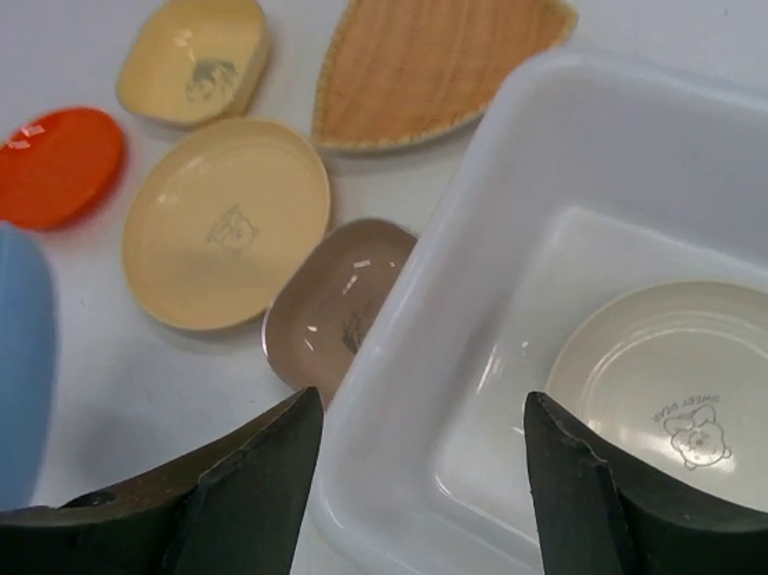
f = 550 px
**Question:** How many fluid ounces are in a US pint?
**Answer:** There are 16 US fluid ounces in a US pint.

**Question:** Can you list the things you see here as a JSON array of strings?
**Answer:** ["whitish plastic bin", "pale round plate with a bear drawing", "yellowish round plate", "yellowish bowl", "brown bowl", "red-orange round dish", "woven-looking tan item", "blue object", "dark gripper fingers"]

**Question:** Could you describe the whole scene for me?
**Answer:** A whitish plastic bin with a pale round plate inside sits on a light surface, with the dark fingers of a gripper in front. Beside the bin are a yellowish round plate, a yellowish bowl, a brown bowl, a red-orange round dish and a woven-looking tan item. Part of a blue object shows at the left edge.

**Question:** To get my fingers lined up with the cream plate seen at 722,403, which way and how far do I move sideways? Use a full sentence.
**Answer:** The side-to-side move that centers the gripper on the cream plate seen at 722,403 is 18.9 cm right.

**Question:** How far forward is the cream plate seen at 722,403, measured from the fingertips along where the gripper points? Use a full sentence.
**Answer:** Depth-wise, along the approach, the cream plate seen at 722,403 lies in front of the fingers by 11.4 cm.

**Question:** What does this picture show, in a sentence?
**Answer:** It shows a gripper's view of several colourful dishes on a light surface next to a whitish bin holding a pale plate.

**Question:** Fingertips to the plastic bin seen at 472,195, what's the distance? Use a full sentence.
**Answer:** The gap from the gripper tips to the plastic bin seen at 472,195 is around 18.8 cm.

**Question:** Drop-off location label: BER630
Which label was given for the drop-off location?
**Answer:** The drop-off location label is BER630.

